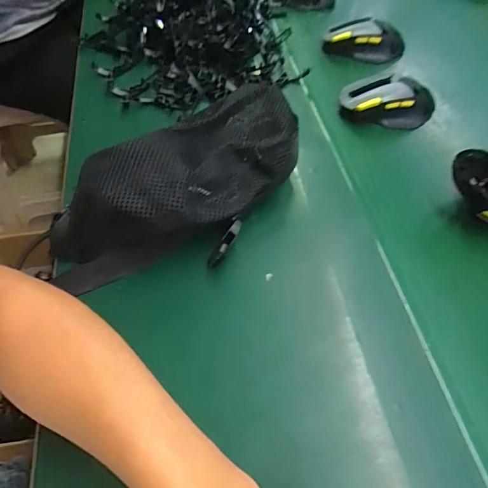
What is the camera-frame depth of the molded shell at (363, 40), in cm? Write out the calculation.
Opposite edges: (325, 33), (404, 50)
True span parallel to the image plane ≈ 11.5 cm
Apparent span = sqrt((404 - 325)^2 + (50 - 33)^2) = 81 px
Focal length ≈ 400 px
Distance = focal length * true span / apparent span = 400 * 11.5 / 81 = 56.8 cm
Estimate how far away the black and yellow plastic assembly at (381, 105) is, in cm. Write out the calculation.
Opposite edges: (340, 93), (435, 108)
True span parallel to the image plane ≈ 11.7 cm
Apparent span = sqrt((435 - 340)^2 + (108 - 93)^2) = 96 px
Distance = focal length * true span / apparent span = 400 * 11.7 / 96 = 48.8 cm
